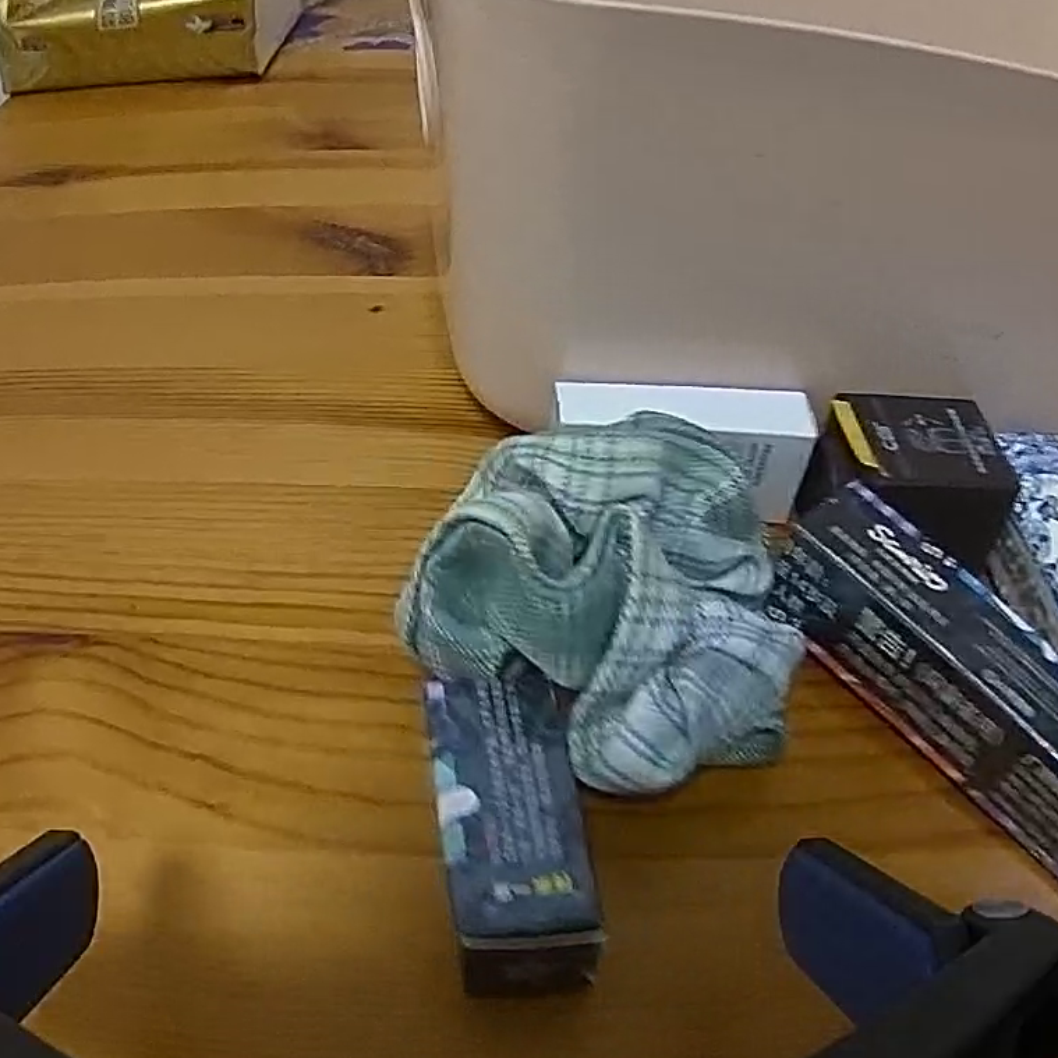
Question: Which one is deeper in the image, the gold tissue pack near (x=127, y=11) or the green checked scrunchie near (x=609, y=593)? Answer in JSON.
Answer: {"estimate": "gold tissue pack"}

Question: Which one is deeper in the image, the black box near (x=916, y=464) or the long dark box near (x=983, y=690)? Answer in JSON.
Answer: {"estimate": "black box"}

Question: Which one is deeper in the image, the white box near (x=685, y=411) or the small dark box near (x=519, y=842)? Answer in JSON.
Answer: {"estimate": "white box"}

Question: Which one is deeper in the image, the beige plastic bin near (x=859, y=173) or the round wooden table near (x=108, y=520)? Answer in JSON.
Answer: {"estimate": "round wooden table"}

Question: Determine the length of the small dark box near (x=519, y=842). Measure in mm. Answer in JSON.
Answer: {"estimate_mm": 57}

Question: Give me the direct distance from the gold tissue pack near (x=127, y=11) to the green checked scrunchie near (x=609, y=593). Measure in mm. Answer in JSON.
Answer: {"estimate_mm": 397}

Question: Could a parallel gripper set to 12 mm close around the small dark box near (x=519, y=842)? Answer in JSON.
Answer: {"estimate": false}

